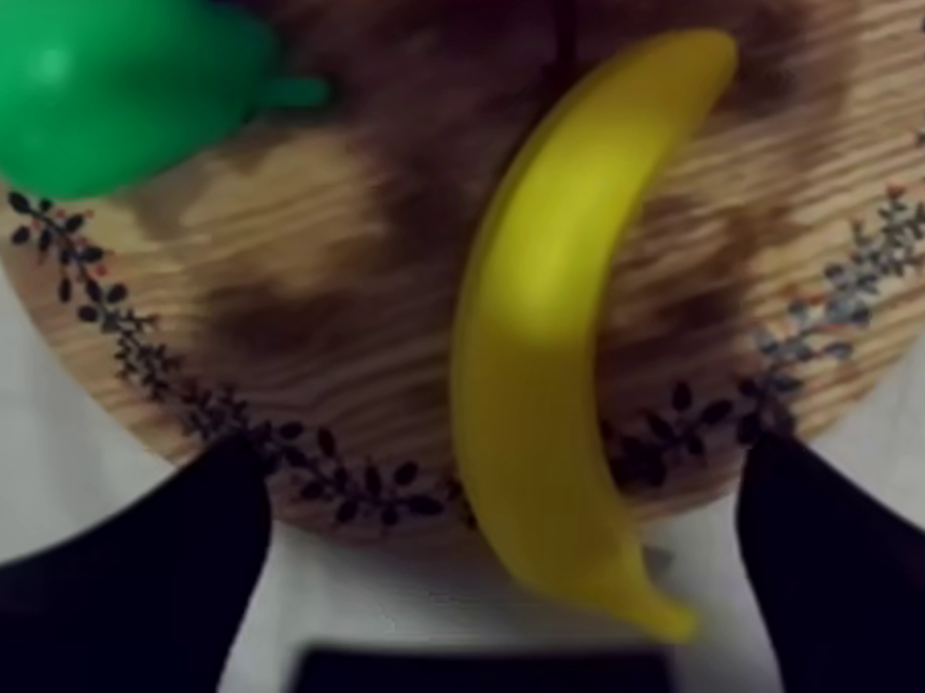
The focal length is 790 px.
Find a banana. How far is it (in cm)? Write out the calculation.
Location: (551, 513)
Endpoints: (566, 603), (604, 66)
Span in the image = sqrt((604 - 566)**2 + (603 - 66)**2) = 538 px
Actual span ~ 12.3 cm
Depth = focal length * actual span / span in the image = 790 * 12.3 / 538 = 18.1 cm
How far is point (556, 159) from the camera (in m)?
0.160
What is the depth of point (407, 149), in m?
0.193
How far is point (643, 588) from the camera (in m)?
0.181
